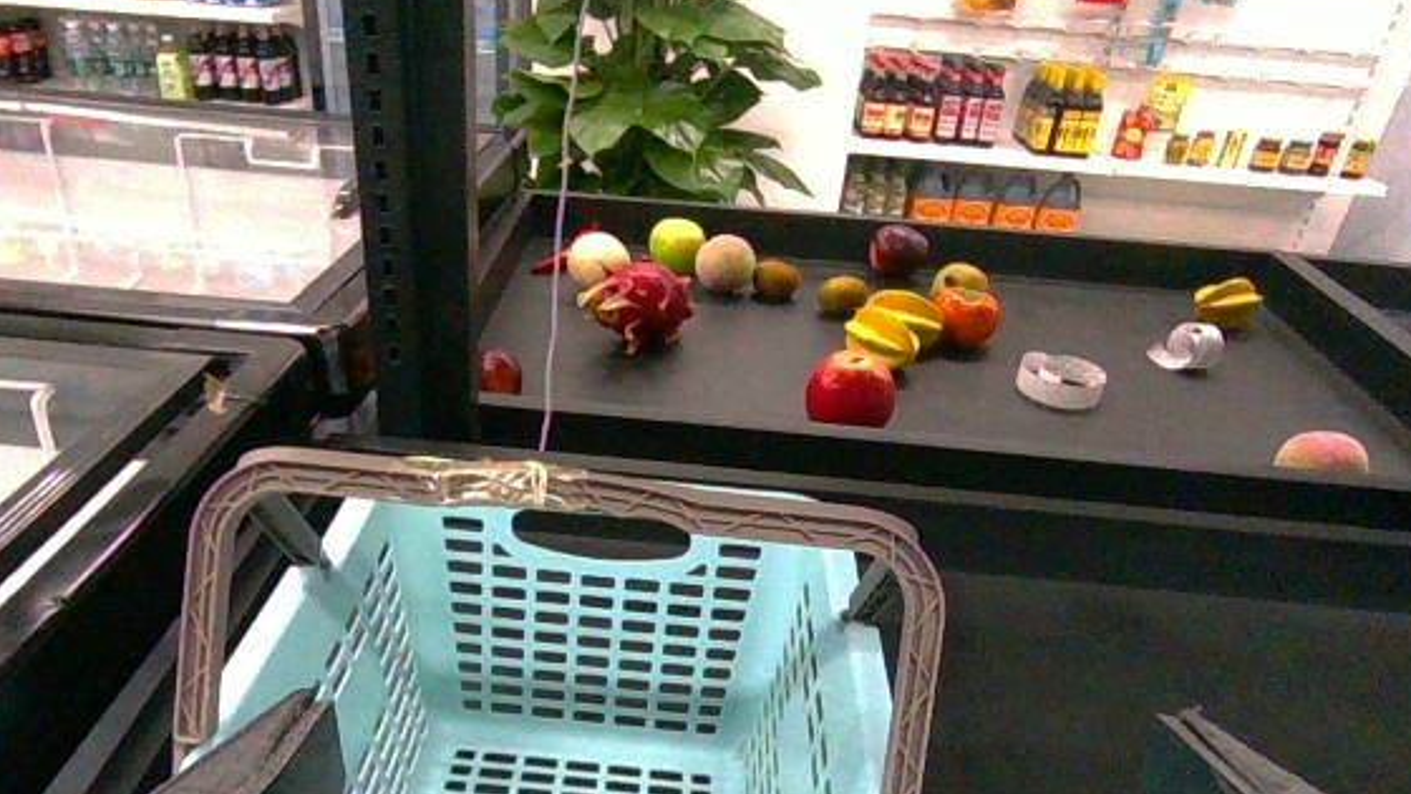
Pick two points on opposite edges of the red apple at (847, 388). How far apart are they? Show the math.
True size: about 9.5 cm
Opposite edges: (807, 388), (895, 388)
Size in pixels = 895 - 807 = 88 px
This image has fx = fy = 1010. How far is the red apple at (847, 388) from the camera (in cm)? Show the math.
Distance = focal length * true size / size in pixels = 1010 * 9.5 / 88 = 109.0 cm
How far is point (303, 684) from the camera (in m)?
0.476
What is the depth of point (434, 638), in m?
0.658
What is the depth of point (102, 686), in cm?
58.6
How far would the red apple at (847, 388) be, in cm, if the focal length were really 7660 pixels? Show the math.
Distance = focal length * true size / size in pixels = 7660 * 9.5 / 88 = 826.9 cm
